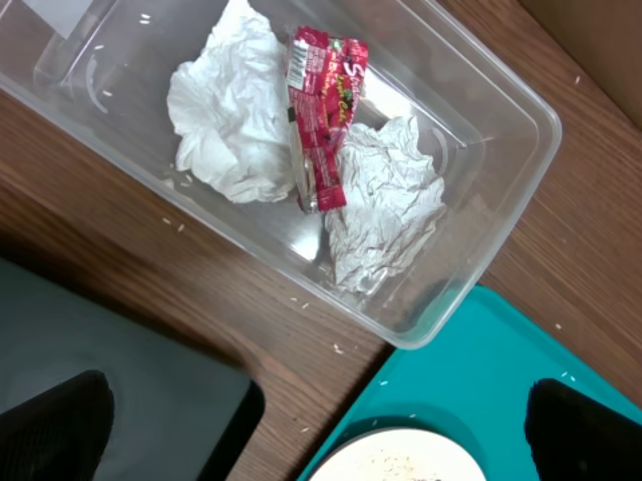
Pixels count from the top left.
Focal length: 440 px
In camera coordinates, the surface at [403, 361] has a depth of 15.3 in.
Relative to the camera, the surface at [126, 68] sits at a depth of 12.8 in.
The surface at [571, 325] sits 16.7 in from the camera.
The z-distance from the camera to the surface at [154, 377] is 13.6 in.
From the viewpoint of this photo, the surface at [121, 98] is 12.8 in away.
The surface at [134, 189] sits 13.2 in from the camera.
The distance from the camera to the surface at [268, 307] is 14.3 in.
